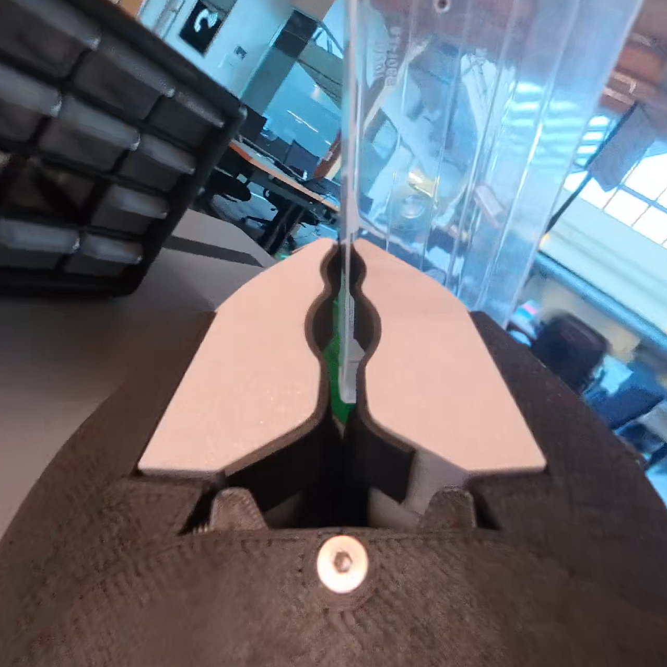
[request] How far is the spot at (x=137, y=313) from where the picture was taken?
[reply] Roughly 15.9 in
[request] how much deeper in the frame is the spot at (x=587, y=203) than the black cabinet at (x=8, y=109)
[reply] Roughly 160.6 in
[request] 3 in: is the spot at (x=38, y=23) farther than that from the camera? Yes or no?
[reply] Yes
